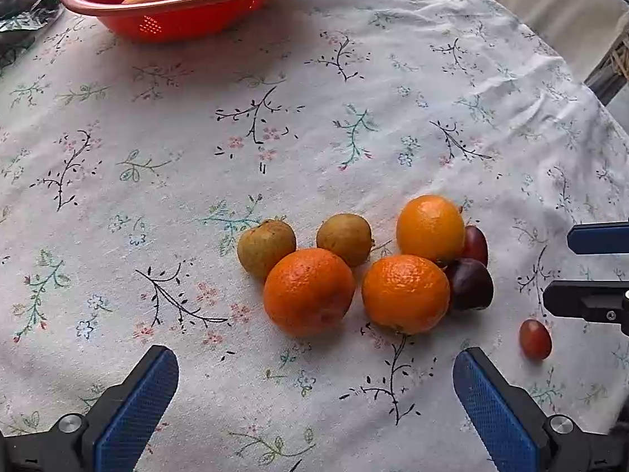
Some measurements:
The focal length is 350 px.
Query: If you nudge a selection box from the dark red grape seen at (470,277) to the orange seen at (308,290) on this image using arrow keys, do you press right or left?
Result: left
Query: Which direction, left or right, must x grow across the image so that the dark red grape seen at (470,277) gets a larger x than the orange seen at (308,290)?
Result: right
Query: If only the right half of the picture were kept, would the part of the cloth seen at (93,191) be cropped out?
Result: yes
